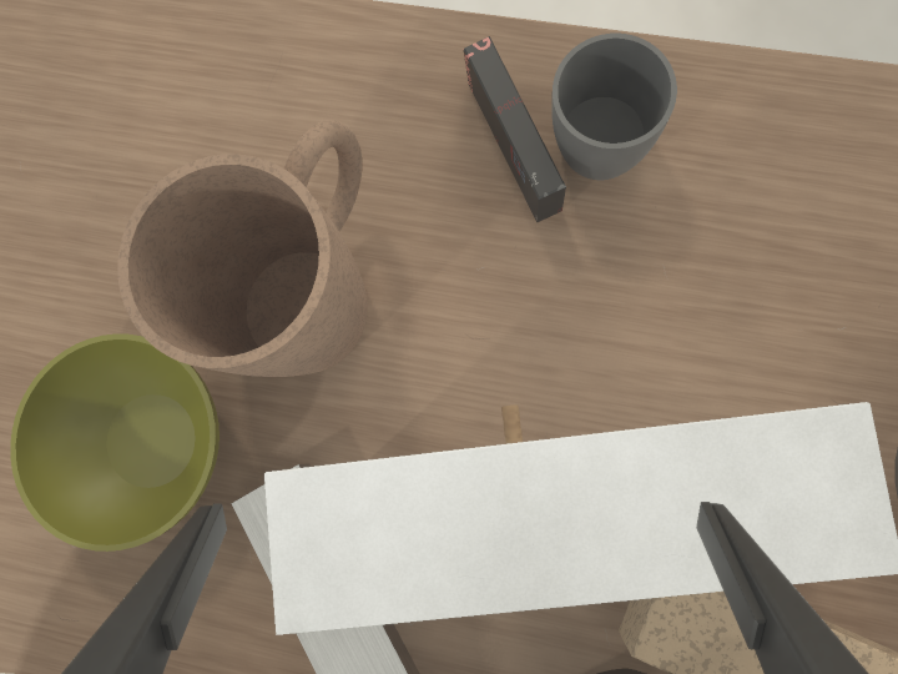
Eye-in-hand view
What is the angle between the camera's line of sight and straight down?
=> 10°
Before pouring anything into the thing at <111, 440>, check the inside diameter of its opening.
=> 0.085 metres
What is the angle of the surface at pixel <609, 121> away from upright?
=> 90°
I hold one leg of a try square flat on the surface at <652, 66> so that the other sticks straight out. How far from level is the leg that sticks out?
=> 1°
